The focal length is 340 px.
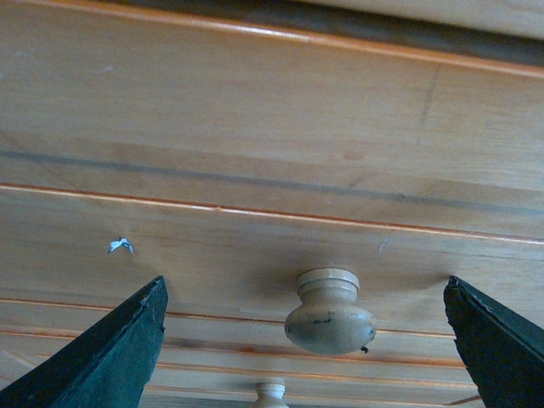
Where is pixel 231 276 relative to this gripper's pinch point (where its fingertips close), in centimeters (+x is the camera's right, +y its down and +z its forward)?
(-2.0, -0.2, 0.2)

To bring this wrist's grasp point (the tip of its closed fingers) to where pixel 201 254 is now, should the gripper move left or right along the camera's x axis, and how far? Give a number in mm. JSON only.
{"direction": "left", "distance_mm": 27}

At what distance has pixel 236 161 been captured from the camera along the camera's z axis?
66 mm

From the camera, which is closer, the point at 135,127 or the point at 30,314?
the point at 135,127

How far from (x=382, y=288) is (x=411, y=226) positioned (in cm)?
3.3

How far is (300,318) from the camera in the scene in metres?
0.090

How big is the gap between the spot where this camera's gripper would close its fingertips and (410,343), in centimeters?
8.0

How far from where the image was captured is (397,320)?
125mm

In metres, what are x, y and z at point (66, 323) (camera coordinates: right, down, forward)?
(-0.090, 0.050, 0.146)

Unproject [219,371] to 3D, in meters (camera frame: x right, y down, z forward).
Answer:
(-0.033, 0.100, 0.206)

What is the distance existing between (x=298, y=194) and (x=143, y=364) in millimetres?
58

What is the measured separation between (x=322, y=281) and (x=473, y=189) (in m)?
0.044

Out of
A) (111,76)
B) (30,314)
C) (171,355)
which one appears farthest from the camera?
(171,355)

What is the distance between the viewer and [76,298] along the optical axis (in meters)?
0.123

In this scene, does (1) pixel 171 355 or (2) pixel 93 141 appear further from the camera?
(1) pixel 171 355

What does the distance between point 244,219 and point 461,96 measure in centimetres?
5.0

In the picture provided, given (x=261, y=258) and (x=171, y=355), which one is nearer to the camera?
(x=261, y=258)

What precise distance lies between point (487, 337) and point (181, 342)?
129mm

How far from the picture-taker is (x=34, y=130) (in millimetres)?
62

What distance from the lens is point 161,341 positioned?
9.4 centimetres

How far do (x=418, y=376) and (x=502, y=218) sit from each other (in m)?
0.156

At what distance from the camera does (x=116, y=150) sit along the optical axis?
0.213ft

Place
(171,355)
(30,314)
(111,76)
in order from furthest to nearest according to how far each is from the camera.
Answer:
(171,355) > (30,314) > (111,76)

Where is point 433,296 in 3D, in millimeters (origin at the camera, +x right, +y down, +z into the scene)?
(52, 29, 110)

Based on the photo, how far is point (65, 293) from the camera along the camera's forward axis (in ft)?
0.394

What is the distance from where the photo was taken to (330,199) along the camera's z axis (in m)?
0.074

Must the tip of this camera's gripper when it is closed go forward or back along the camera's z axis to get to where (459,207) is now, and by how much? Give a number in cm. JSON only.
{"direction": "back", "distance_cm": 2.6}
